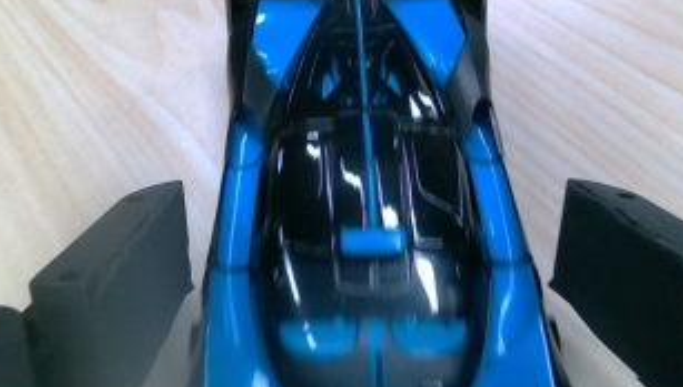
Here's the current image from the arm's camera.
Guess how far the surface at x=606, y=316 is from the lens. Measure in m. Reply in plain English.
The camera is 0.078 m from the surface at x=606, y=316.

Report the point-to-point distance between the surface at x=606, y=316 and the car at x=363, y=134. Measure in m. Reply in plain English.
About 0.054 m.

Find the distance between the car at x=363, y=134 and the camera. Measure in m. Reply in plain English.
The depth is 0.100 m.

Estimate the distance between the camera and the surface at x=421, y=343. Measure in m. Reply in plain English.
The camera is 0.085 m from the surface at x=421, y=343.

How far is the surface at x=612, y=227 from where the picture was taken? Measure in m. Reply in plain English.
0.077 m.

